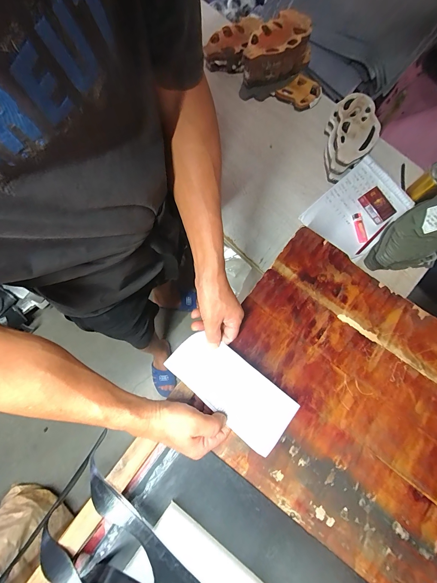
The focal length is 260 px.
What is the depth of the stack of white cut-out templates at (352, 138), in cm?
72.5
